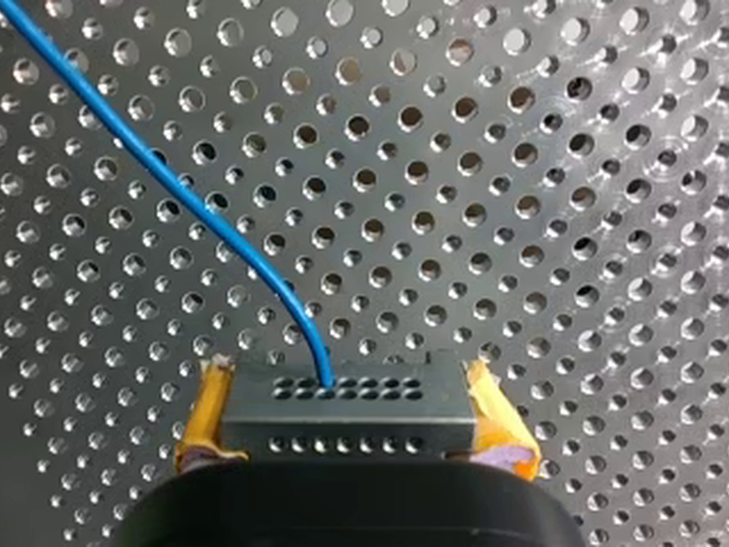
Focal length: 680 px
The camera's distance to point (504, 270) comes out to 27.7 centimeters.
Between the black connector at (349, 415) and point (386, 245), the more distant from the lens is point (386, 245).
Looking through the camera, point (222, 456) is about 10.9 centimeters away.
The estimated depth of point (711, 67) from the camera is 25.0 centimeters.
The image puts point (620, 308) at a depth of 28.4 centimeters.
